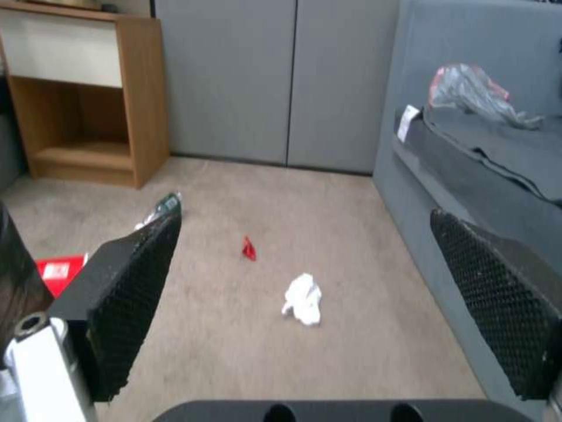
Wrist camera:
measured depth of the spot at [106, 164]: 108.9 cm
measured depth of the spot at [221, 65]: 125.2 cm
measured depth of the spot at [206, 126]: 135.2 cm
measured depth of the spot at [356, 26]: 116.9 cm
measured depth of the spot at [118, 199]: 99.7 cm
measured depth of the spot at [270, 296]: 69.8 cm
